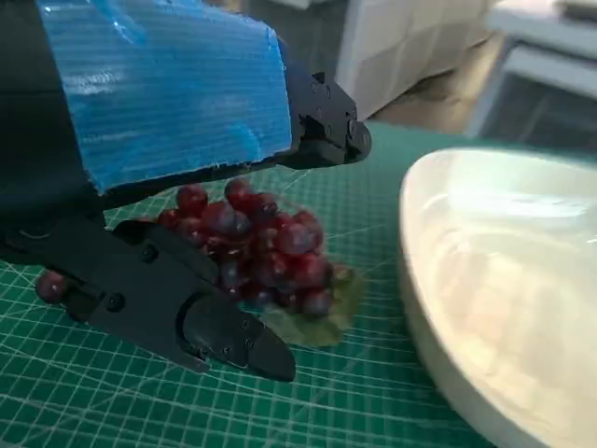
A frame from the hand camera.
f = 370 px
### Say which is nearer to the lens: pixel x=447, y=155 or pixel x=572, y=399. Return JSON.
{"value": "pixel x=572, y=399"}

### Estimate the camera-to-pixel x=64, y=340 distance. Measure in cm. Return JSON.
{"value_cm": 18.6}

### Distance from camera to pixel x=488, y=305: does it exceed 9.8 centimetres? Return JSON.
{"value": true}

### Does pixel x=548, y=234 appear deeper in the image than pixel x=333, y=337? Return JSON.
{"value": true}

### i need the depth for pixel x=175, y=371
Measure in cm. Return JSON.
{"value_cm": 18.0}

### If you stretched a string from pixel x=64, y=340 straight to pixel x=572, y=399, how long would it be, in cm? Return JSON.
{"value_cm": 26.7}

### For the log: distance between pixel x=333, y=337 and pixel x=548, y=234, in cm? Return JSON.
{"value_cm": 20.7}

